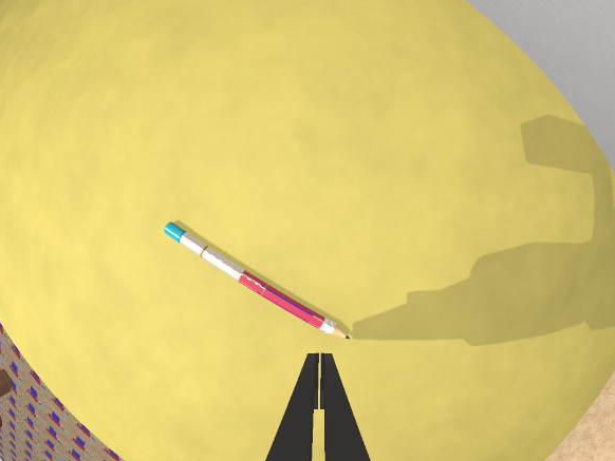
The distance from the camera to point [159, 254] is 18.3 centimeters.
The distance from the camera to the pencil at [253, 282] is 17.4 centimeters.
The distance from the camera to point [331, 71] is 17.5 centimeters.
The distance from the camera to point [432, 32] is 17.1 centimeters.
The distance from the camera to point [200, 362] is 18.6 centimeters.
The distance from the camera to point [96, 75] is 18.0 centimeters.
